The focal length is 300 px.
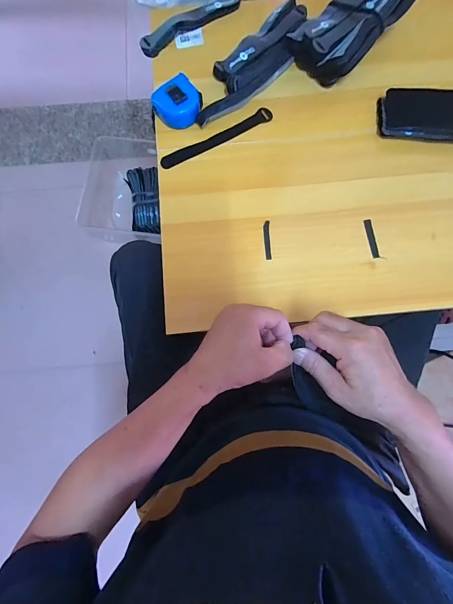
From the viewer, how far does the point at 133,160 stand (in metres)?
1.036

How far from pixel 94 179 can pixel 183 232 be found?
0.720m

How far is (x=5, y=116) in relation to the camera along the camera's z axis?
1.083 meters

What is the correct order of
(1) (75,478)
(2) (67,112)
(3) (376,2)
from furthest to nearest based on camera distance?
(2) (67,112) > (3) (376,2) > (1) (75,478)

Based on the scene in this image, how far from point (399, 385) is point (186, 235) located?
332mm

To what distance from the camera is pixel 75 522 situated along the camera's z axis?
0.910 ft

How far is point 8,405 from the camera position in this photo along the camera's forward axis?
2.955 ft

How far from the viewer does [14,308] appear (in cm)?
94.5

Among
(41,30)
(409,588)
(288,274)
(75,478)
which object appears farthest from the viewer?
(41,30)

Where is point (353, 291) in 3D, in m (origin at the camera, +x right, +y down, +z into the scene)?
(0.184, -0.015, 0.434)

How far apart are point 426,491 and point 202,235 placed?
1.331ft

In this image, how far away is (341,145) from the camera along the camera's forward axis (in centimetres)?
48.7

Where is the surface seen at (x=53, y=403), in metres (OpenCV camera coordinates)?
(-0.546, 0.320, 0.949)

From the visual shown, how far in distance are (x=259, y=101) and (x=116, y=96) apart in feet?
2.844

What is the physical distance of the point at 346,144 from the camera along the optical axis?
48.7 cm

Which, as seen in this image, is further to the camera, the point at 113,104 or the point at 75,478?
the point at 113,104

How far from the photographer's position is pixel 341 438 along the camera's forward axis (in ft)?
1.427

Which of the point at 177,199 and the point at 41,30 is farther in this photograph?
the point at 41,30

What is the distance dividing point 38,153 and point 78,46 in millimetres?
528

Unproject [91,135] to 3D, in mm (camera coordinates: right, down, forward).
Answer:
(-476, -588, 1062)

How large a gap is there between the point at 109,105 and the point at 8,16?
0.644 meters

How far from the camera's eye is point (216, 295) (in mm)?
429

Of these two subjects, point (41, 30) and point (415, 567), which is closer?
point (415, 567)
